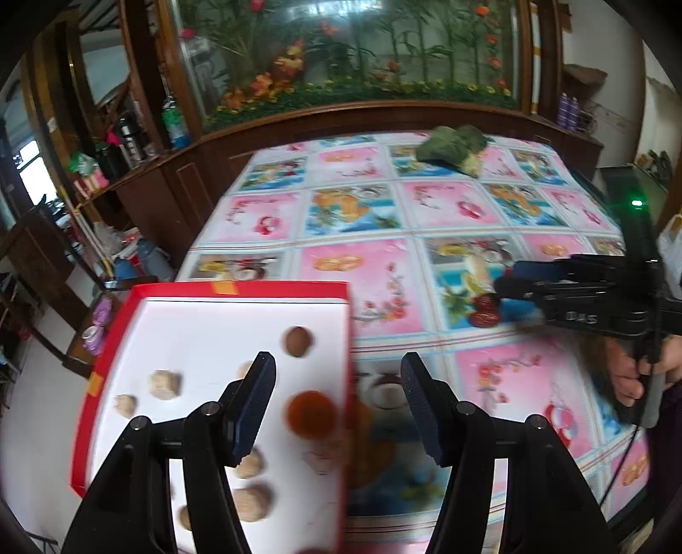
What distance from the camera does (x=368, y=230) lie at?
32.3 centimetres

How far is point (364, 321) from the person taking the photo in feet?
0.785

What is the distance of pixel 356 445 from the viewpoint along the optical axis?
0.167 metres

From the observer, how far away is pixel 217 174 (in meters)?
1.257

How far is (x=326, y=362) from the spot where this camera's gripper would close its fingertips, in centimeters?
8.5

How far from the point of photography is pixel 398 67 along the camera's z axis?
3.005ft

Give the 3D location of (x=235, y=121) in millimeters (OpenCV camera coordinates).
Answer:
(-526, -854, 1074)

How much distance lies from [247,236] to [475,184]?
37.7cm

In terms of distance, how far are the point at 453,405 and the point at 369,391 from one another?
0.127m

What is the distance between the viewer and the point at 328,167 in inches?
18.36

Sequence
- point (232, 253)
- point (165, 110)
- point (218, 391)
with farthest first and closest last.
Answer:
point (165, 110)
point (232, 253)
point (218, 391)

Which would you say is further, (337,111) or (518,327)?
(337,111)

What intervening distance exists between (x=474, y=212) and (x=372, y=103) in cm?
101.1

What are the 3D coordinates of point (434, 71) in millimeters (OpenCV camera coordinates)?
(484, -1087, 915)

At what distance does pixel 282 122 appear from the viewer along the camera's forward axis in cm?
106.1

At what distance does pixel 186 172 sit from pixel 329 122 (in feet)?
2.604

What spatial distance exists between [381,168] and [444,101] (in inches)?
39.38

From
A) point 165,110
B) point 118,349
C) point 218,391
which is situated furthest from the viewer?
point 165,110

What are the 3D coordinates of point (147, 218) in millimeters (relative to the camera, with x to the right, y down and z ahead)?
(-1162, -426, 1254)

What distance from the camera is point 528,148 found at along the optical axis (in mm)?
448

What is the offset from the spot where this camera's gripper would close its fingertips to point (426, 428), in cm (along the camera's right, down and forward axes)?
(3.0, 1.3, -5.4)

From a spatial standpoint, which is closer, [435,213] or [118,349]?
[118,349]

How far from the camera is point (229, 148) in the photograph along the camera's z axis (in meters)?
1.142

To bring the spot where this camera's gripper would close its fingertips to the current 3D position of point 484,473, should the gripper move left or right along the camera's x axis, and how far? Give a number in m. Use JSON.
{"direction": "right", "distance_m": 0.037}

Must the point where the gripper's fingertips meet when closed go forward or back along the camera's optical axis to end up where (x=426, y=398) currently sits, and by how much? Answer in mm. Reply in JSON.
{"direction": "back", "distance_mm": 49}

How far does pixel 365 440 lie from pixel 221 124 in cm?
147.3
